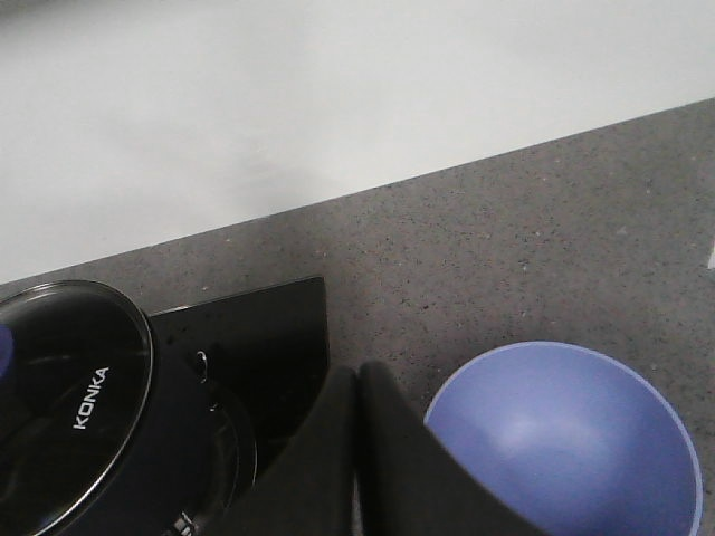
From this vantage point, how far off is point x=7, y=202?
[A] 22.0 in [B] 12.7 in [C] 66.7 in [D] 38.3 in

A

If I drew a straight line from point x=622, y=109 to point x=196, y=286, how long would it be?
[A] 31.0 in [B] 18.7 in

B

Quick one: depth of point x=622, y=109?
[A] 97.1 in [B] 46.6 in [C] 22.3 in

C

Can you see whether point x=273, y=241 or point x=242, y=341 is farther from the camera?
[A] point x=242, y=341 [B] point x=273, y=241

B

